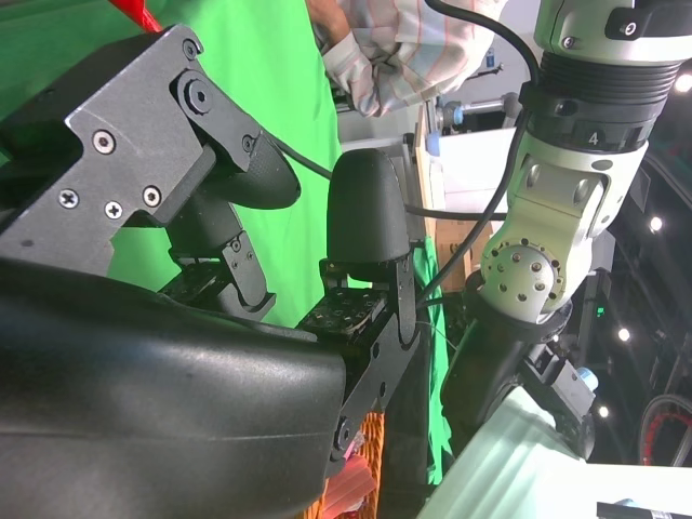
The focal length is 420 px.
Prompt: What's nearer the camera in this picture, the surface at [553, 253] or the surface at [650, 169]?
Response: surface at [553, 253]

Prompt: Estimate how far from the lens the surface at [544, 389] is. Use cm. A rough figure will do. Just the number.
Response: 29

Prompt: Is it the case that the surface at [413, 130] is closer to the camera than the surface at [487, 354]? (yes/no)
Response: no

